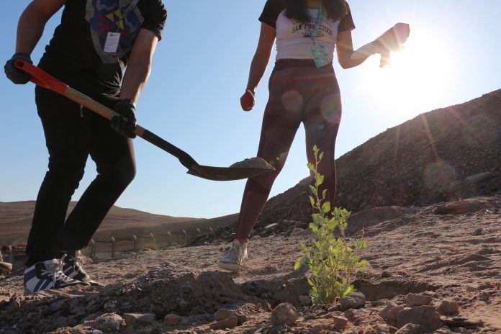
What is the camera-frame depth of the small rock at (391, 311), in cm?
148.8
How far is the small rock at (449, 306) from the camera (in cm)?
146.2
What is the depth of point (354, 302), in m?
1.721
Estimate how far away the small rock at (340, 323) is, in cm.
144.5
